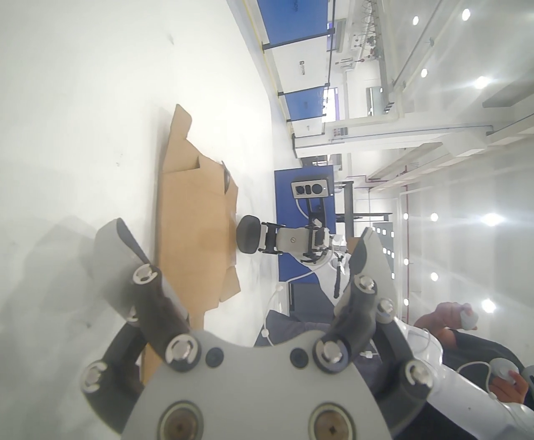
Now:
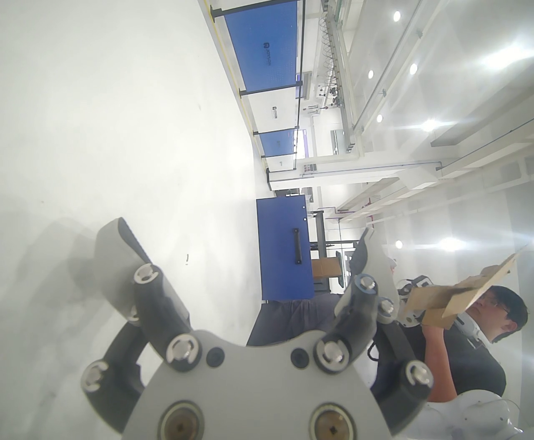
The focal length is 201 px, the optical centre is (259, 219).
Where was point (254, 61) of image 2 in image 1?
[278, 7]
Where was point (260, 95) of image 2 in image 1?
[286, 48]
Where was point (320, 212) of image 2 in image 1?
[349, 183]
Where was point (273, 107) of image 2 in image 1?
[301, 62]
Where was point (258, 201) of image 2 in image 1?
[276, 172]
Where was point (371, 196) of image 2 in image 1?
[408, 163]
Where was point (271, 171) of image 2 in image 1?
[297, 137]
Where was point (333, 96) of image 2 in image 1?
[371, 46]
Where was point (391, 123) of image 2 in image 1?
[438, 78]
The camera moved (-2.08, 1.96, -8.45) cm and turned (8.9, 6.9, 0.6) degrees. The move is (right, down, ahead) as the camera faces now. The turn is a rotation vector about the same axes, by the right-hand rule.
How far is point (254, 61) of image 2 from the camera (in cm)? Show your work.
In image 1: (278, 7)
Lens distortion: too large to triangulate
Depth by eye ≈ 294.1 cm
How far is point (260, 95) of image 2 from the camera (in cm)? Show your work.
In image 1: (286, 48)
Lens distortion: too large to triangulate
Depth by eye ≈ 360.9 cm
